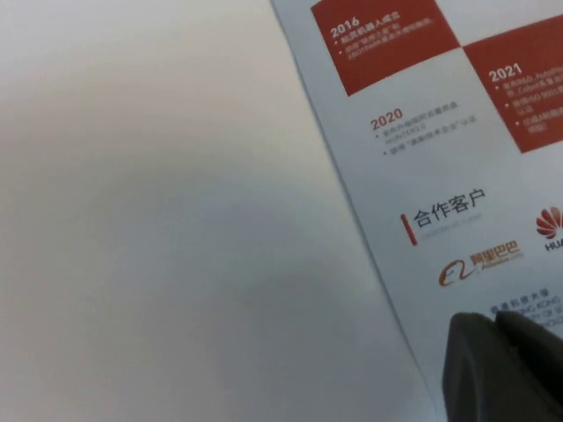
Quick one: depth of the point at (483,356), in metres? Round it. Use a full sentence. The z-distance from the camera to the point at (483,356) is 0.09 m.
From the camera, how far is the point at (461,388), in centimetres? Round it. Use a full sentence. From the viewpoint of this photo, the point at (461,388) is 10 cm away.
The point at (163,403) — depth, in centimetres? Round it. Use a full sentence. The point at (163,403) lies at roughly 21 cm from the camera.
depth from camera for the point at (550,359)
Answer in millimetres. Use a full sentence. From where the picture was taken, the point at (550,359) is about 89 mm away.
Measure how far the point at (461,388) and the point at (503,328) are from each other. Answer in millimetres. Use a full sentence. The distance separating the point at (461,388) and the point at (503,328) is roughly 14 mm.
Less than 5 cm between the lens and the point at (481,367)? no
